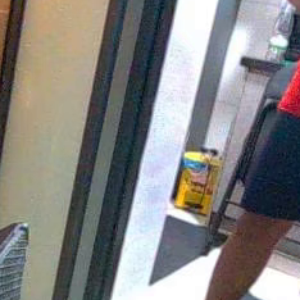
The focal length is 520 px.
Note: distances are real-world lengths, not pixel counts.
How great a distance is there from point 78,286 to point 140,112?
410 millimetres

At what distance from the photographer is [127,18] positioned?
1030 millimetres

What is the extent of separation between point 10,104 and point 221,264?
0.631 m

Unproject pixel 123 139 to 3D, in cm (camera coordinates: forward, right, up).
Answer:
(108.1, -5.6, 2.2)

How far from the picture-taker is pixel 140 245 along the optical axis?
49.38 inches

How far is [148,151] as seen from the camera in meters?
1.163

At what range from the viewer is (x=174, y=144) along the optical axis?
126.7 cm

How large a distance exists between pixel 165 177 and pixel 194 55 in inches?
11.75

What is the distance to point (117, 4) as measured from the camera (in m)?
0.964

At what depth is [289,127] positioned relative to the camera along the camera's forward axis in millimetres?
1125

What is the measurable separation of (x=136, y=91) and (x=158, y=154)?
0.631 feet

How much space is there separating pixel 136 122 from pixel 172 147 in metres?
0.188

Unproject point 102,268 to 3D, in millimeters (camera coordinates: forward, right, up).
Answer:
(1144, -108, -265)

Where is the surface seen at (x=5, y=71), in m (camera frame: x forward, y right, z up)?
(1.144, -0.323, 0.176)

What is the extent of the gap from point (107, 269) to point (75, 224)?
0.181 metres

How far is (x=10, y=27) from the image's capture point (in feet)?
3.710

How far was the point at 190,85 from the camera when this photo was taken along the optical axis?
1248 mm

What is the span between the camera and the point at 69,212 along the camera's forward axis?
1.036m
